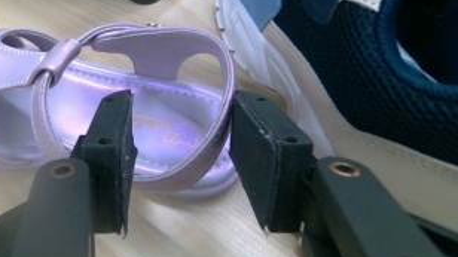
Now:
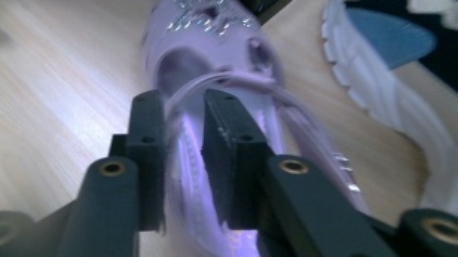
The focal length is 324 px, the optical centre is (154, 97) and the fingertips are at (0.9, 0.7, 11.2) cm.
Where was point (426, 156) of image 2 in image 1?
[287, 107]
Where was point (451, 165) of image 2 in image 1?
[299, 112]
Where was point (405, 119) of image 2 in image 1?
[272, 76]
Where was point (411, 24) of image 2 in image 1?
out of view
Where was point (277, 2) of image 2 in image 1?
out of view
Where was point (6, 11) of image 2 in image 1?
out of view
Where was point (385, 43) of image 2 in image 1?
[254, 7]
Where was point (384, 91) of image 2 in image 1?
[257, 52]
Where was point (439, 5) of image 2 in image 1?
out of view
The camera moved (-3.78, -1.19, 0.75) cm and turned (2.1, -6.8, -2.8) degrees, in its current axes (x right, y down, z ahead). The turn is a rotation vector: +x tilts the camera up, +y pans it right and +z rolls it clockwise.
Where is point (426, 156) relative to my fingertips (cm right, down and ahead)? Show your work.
Match in image 1: (287, 107)
Lens distortion: small
Without the rotation = (287, 107) rotated by (-2.1, 6.8, 2.8) degrees = (334, 128)
Disparity in x = 334 - 426 = -92 px
Pixels from centre = 334 - 154 = 180 px
Depth = (focal length · move right - pixels from centre · move ahead) / disparity = (324 · (-3.78) - 180 · 0.75) / (-92) = (-1224.72 - 135) / (-92) = -1359.72 / (-92) = 14.8 cm
Right of the camera = (x - centre x) · depth / focal length = (426 - 154) · 14.8 / 324 = 12.4 cm
Down from the camera = (y - centre y) · depth / focal length = (156 - 97) · 14.8 / 324 = 2.7 cm
Offset = (right, down, depth) - fingertips = (12.4, 2.7, 14.8) - (0.9, 0.7, 11.2) = (11.5, 2.0, 3.6) cm
Between the fingers? no
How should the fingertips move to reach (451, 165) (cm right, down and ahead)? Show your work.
Match in image 1: (299, 112)
Lens distortion: small
Without the rotation = (299, 112) rotated by (-2.1, 6.8, 2.8) degrees = (347, 134)
Disparity in x = 347 - 451 = -104 px
Pixels from centre = 347 - 154 = 193 px
Depth = (focal length · move right - pixels from centre · move ahead) / disparity = (324 · (-3.78) - 193 · 0.75) / (-104) = (-1224.72 - 144.75) / (-104) = -1369.47 / (-104) = 13.2 cm
Right of the camera = (x - centre x) · depth / focal length = (451 - 154) · 13.2 / 324 = 12.1 cm
Down from the camera = (y - centre y) · depth / focal length = (165 - 97) · 13.2 / 324 = 2.8 cm
Offset = (right, down, depth) - fingertips = (12.1, 2.8, 13.2) - (0.9, 0.7, 11.2) = (11.2, 2.1, 2.0) cm
Between the fingers? no
